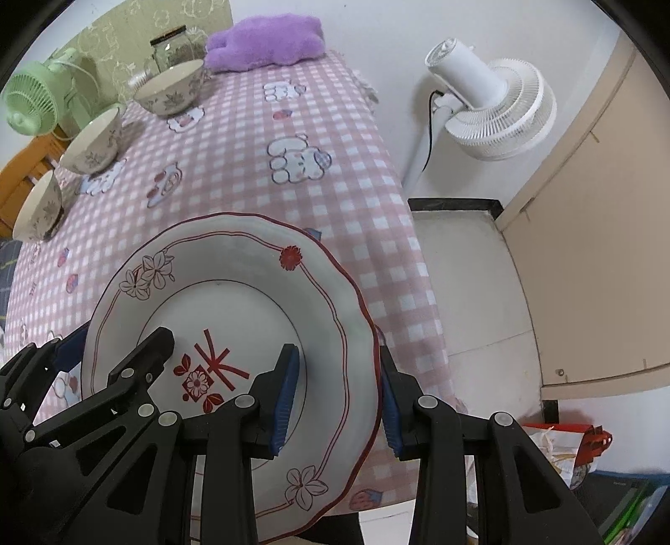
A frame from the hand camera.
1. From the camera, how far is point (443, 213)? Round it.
Maybe 110 cm.
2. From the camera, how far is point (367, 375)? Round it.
Maybe 10 cm.
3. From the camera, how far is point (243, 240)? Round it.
Maybe 13 cm.
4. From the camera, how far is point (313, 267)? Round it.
Maybe 12 cm.
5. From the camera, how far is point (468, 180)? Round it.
Maybe 89 cm.
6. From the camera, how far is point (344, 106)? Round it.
Maybe 28 cm.
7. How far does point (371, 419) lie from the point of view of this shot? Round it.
Approximately 9 cm.
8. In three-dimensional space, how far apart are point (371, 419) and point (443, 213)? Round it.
Straight line: 119 cm.
